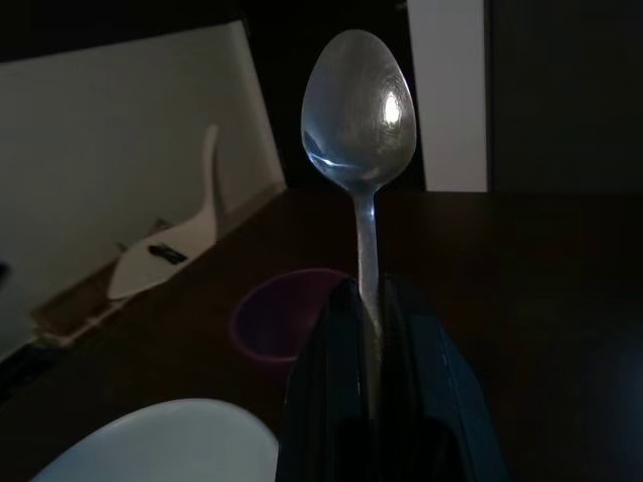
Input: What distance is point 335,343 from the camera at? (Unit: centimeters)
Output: roughly 7.7 centimeters
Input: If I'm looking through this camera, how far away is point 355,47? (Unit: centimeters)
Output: roughly 13.0 centimeters
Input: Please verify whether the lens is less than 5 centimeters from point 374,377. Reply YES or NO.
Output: NO
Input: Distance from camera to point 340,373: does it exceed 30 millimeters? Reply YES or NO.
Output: YES
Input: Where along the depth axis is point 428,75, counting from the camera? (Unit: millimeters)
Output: roughly 837 millimeters
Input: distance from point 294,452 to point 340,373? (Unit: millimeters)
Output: roughly 14 millimeters
